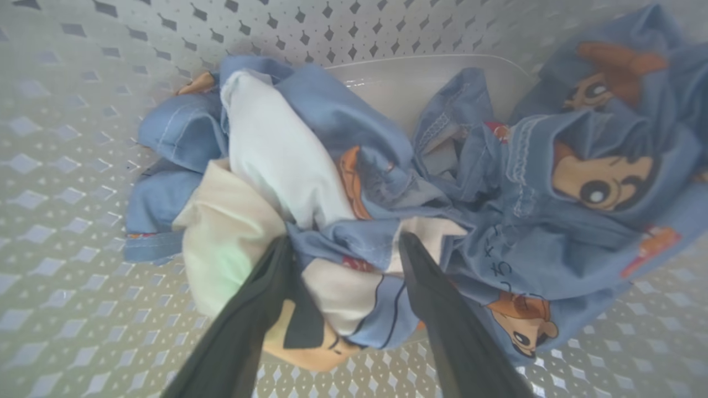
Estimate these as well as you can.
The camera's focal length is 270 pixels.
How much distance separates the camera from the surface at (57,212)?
10.2 centimeters
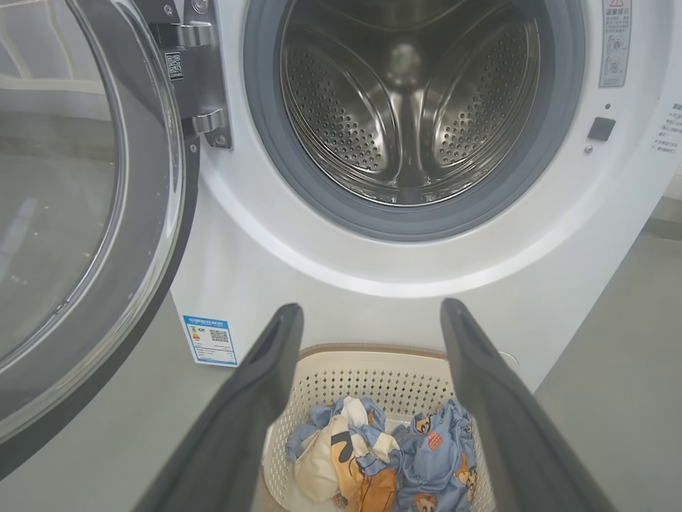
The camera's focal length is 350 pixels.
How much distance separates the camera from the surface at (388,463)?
43.5 centimeters
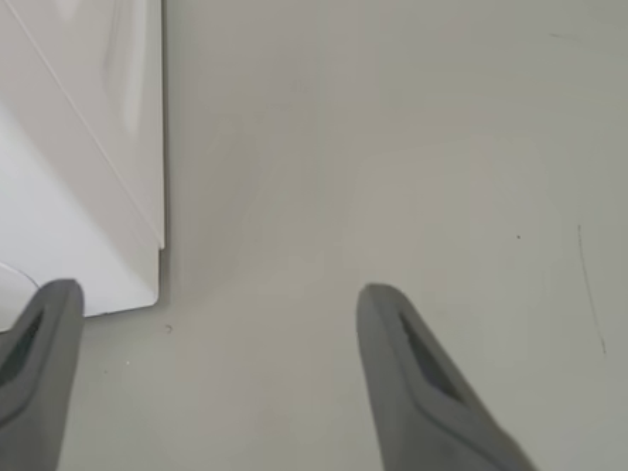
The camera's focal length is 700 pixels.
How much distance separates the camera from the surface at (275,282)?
40.9 centimeters
